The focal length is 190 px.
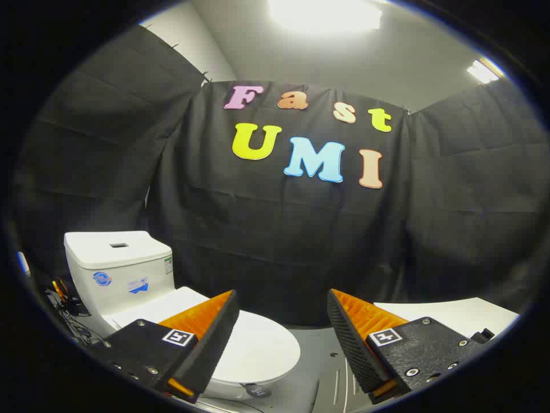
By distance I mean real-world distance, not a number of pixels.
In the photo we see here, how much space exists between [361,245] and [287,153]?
0.762m

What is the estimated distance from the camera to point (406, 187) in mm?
966

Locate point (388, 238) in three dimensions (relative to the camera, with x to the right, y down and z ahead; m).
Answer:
(0.669, 0.211, 0.949)

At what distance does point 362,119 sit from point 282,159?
709 millimetres

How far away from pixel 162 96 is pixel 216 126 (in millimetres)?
560

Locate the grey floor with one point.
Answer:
[317, 367]

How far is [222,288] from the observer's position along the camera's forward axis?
0.960 meters

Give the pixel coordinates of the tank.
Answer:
[117,269]

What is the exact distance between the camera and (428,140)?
2.923ft

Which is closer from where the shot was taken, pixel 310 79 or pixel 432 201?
pixel 432 201

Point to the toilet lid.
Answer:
[254, 343]

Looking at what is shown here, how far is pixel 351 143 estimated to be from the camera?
109.5 cm

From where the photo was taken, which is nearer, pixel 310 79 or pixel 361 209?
pixel 361 209

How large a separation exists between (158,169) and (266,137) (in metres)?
0.775

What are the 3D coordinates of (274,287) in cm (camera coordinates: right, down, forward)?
(-0.8, 51.6, 95.7)

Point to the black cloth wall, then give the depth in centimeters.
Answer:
(272,241), 99.6 centimeters

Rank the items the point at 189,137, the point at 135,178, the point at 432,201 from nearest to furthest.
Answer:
1. the point at 432,201
2. the point at 135,178
3. the point at 189,137

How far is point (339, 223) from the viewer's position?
1002 mm

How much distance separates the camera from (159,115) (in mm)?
1001

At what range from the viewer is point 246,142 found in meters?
1.145

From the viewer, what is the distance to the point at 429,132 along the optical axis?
892 millimetres
